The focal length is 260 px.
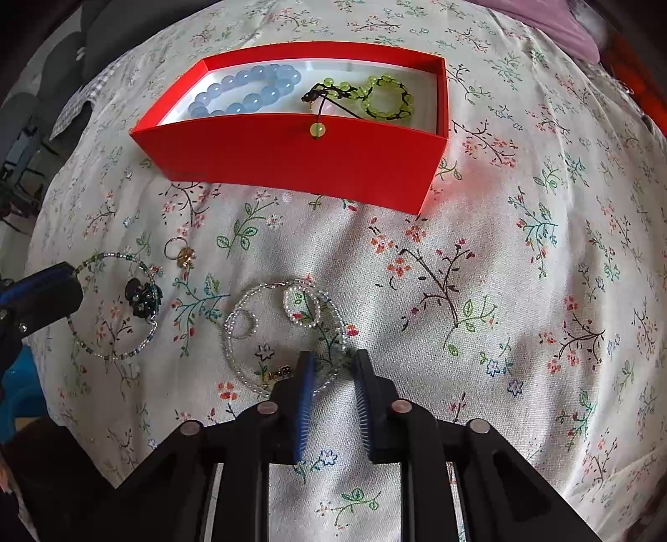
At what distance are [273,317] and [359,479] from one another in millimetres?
93

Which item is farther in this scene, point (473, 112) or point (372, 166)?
point (473, 112)

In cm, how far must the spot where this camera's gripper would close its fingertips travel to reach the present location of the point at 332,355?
1.2

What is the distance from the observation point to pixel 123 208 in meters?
0.15

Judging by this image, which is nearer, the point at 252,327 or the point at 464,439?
the point at 464,439

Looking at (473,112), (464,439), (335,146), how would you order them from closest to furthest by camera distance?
(464,439)
(335,146)
(473,112)

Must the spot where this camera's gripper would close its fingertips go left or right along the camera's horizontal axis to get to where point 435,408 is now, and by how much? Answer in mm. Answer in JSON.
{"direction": "right", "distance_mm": 46}

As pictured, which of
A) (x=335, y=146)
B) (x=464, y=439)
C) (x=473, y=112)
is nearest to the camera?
(x=464, y=439)

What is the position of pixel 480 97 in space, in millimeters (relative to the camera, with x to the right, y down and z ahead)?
(125, -167, 145)

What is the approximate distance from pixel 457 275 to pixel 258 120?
0.12m

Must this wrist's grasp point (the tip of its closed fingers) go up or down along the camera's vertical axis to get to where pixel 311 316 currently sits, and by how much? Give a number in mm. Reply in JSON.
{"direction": "up", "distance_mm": 25}

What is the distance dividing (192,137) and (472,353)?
0.18 m

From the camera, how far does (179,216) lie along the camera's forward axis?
5.69 inches

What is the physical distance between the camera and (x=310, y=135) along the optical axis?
0.09 m

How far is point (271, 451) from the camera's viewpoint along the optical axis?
65mm

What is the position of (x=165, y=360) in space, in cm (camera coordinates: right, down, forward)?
(-9.9, 3.9, 12.3)

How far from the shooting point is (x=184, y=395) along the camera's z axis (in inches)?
4.63

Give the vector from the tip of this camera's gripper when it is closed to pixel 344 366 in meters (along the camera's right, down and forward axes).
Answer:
(0.003, -0.002, -0.012)

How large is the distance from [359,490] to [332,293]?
3.95 inches

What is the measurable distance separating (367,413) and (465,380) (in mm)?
61

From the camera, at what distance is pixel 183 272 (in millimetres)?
138

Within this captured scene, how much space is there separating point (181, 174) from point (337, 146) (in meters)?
0.12

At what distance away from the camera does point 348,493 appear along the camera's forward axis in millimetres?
98

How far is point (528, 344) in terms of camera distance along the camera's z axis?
0.361 ft

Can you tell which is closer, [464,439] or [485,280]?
[464,439]

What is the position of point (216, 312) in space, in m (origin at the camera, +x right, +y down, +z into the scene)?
(-0.065, 0.011, 0.130)

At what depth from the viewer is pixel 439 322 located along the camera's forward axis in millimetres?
117
